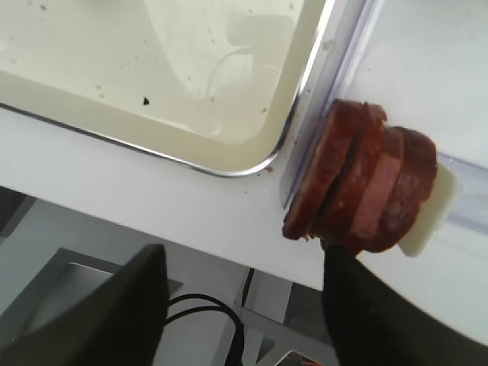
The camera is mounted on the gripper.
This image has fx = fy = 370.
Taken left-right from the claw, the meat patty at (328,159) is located 3 cm right.
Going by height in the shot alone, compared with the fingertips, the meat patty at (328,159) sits higher.
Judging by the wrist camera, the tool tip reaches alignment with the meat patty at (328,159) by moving up.
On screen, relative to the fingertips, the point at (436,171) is higher.
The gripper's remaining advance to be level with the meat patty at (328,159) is 3 cm.
